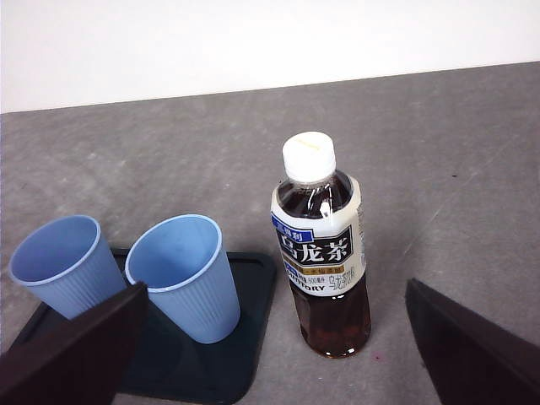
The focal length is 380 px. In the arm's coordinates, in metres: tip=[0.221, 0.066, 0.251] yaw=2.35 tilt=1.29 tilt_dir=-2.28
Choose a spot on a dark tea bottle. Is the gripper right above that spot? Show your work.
Dark tea bottle: at (325, 252)
Spot straight below the gripper: below the picture
Offset right in the picture ~ 0.010 m
Offset up in the picture ~ 0.088 m
Picture right, in the arm's axes = (cos(yaw), sin(yaw)) = (cos(2.35), sin(2.35)) = (-0.703, 0.711)
Picture up, in the arm's axes = (-sin(yaw), cos(yaw)) = (-0.711, -0.703)
Move = offset right * picture right + offset up * picture up = 0.010 * (-0.703, 0.711) + 0.088 * (-0.711, -0.703) = (-0.070, -0.055) m
Goal = tip + move = (0.221, 0.066) + (-0.070, -0.055) = (0.151, 0.011) m
Length of the move = sqrt((-0.070)**2 + (-0.055)**2) = 0.089 m
Lined up (within 0.02 m)? 0.089 >= 0.02, so no
